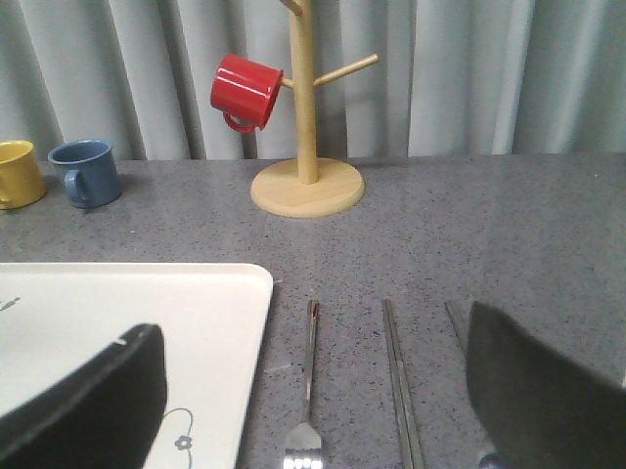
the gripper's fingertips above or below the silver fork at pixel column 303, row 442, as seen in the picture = above
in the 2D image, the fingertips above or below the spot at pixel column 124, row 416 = above
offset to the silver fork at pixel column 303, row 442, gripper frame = left: 0.3 in / down: 7.2 in / forward: 6.2 in
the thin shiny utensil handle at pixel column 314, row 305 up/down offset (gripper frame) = down: 6.1 in
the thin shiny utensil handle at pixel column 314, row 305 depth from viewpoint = 17.3 in
